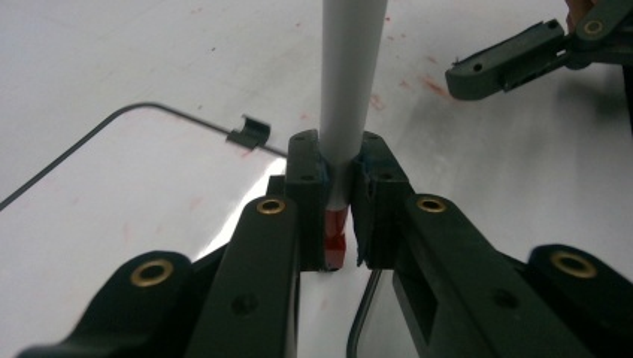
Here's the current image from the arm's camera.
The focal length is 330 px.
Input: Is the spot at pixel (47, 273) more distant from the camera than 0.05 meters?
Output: Yep
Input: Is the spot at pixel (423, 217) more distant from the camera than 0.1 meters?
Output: Nope
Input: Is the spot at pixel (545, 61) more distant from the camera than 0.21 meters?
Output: Nope
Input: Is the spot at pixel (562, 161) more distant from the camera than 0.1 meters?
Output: Yep
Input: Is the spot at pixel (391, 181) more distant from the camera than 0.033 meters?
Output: Yep
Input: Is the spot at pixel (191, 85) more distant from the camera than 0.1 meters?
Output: Yep
